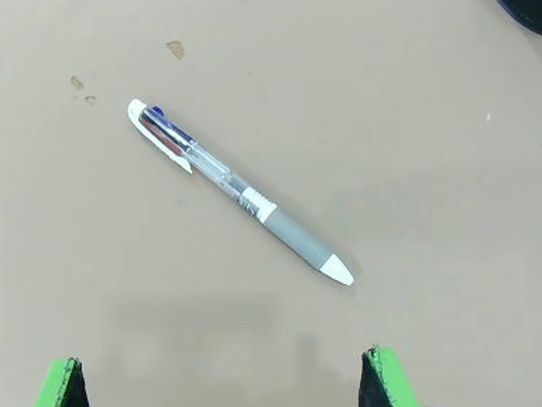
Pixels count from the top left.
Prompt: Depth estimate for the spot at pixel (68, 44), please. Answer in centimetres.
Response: Approximately 26.6 centimetres.

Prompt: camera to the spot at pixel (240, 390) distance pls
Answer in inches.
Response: Approximately 9.3 inches.

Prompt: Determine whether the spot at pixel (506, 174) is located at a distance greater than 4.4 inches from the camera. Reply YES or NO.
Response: YES.

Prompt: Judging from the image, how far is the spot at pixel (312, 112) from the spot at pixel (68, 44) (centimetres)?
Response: Approximately 14.2 centimetres.

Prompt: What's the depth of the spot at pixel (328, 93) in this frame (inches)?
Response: Approximately 10.2 inches.

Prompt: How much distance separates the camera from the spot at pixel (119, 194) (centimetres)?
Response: Approximately 25.2 centimetres.

